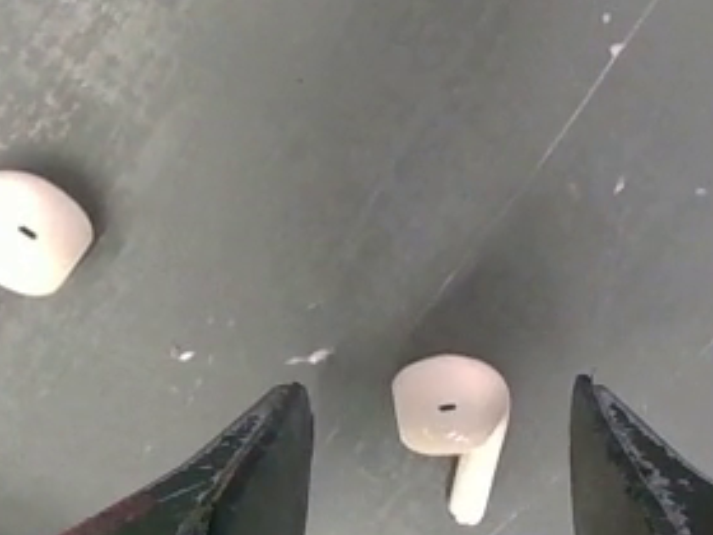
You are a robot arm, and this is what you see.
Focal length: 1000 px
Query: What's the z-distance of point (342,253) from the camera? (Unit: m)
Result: 0.152 m
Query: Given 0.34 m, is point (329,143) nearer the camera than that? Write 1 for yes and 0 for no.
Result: 1
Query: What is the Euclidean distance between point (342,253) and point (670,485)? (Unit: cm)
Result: 6.7 cm
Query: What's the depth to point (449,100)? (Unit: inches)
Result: 5.7 in
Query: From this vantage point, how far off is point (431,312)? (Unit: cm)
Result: 15.6 cm
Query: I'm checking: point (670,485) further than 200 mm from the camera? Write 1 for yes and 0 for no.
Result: 0
